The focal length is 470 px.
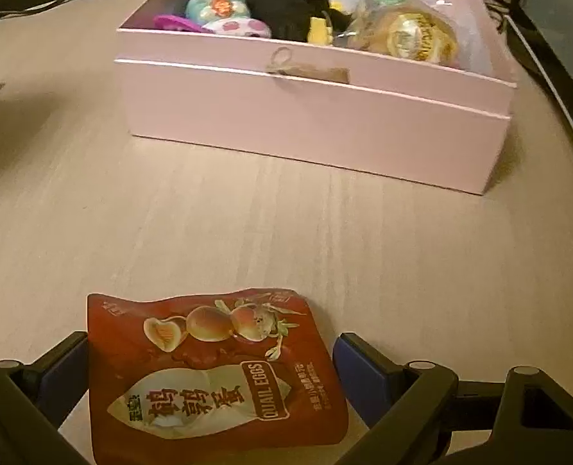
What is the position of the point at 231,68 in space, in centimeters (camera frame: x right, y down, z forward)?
(-2.4, -7.7, 21.4)

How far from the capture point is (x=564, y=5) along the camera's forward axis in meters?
0.26

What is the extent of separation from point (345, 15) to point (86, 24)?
8.62 inches

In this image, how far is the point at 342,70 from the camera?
0.20 m

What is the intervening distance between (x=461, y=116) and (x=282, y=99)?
0.09 metres

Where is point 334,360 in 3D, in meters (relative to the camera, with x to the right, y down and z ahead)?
(0.014, 0.036, 0.131)

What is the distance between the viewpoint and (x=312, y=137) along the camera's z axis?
23.2 centimetres

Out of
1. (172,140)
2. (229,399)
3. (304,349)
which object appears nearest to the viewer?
(229,399)

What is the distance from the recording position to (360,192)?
0.763 feet

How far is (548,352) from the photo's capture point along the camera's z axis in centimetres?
18.1

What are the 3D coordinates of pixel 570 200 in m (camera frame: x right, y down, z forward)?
(0.165, -0.017, 0.239)

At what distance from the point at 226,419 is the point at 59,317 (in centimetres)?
10.4

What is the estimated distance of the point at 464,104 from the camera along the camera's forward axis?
0.658 feet

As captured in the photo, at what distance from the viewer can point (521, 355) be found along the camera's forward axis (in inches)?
7.10

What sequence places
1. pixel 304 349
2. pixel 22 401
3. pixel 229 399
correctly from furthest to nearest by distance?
pixel 304 349, pixel 229 399, pixel 22 401

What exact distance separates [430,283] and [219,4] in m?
0.19

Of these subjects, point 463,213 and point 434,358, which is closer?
point 434,358

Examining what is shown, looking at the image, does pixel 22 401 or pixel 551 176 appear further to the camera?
pixel 551 176

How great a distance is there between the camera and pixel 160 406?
4.28 inches

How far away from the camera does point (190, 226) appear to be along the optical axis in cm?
21.3

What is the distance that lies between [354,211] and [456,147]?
0.194ft

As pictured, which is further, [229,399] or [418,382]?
[229,399]

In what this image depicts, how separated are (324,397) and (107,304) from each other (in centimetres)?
6.7
